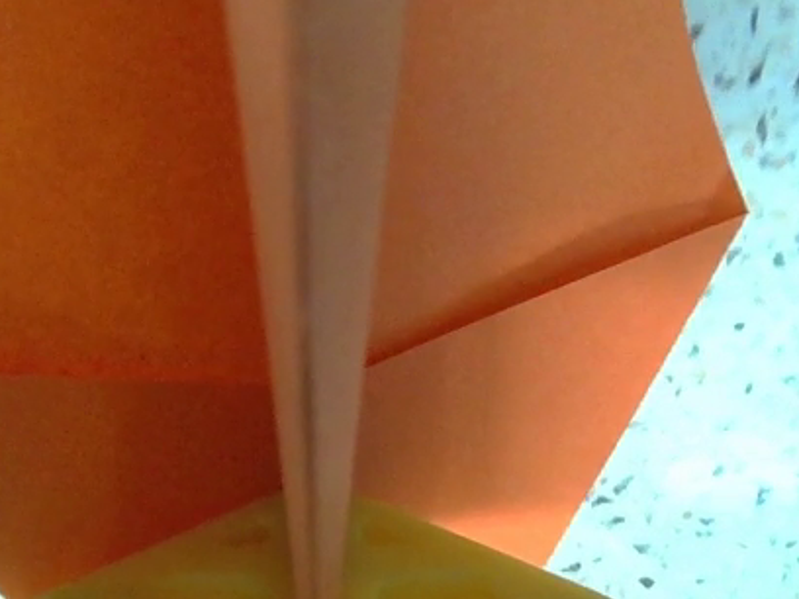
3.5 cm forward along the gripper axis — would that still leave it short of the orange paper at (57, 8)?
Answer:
no
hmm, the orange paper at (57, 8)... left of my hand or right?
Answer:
left
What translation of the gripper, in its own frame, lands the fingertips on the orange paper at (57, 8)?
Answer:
left: 2.8 cm, up: 5.9 cm, forward: 1.6 cm
